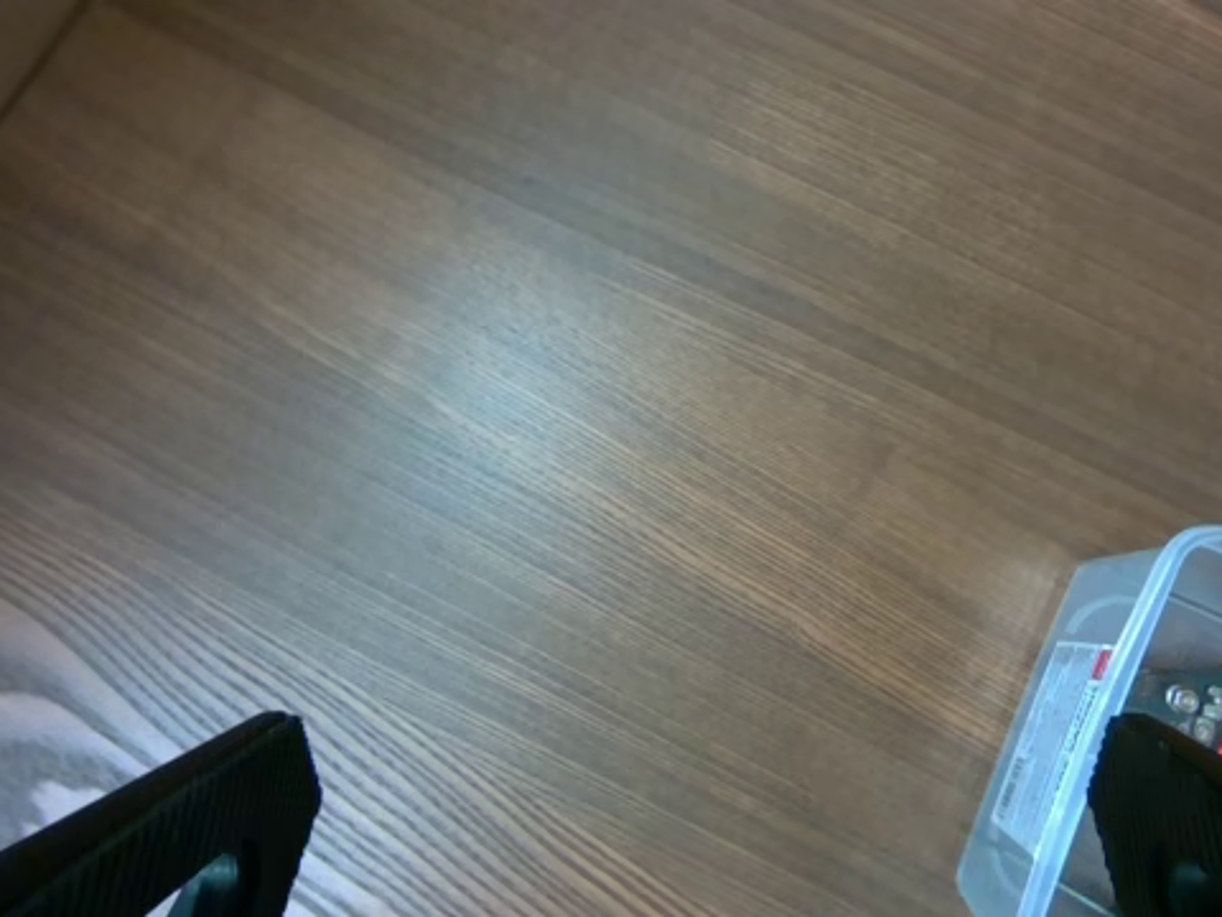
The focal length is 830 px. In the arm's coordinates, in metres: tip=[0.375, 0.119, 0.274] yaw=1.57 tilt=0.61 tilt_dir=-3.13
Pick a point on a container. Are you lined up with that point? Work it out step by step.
Container: at (1164, 587)
Where the gripper would land, going straight down: (713, 629)
Gap right in the image ≈ 0.157 m
Gap up in the image ≈ 0.019 m
Image right, in the arm's axes = (cos(yaw), sin(yaw)) = (cos(1.57), sin(1.57)) = (0.001, 1.000)
Image up, in the arm's axes = (-sin(yaw), cos(yaw)) = (-1.000, 0.001)
Move = gap right × image right + gap up × image up = 0.157 × (0.001, 1.000) + 0.019 × (-1.000, 0.001) = (-0.019, 0.157) m
Target = tip + move = (0.375, 0.119) + (-0.019, 0.157) = (0.356, 0.276) m
Distance to move = √((-0.019)² + 0.157²) = 0.158 m
Lined up (within 0.02 m)? 0.158 ≥ 0.02, so no
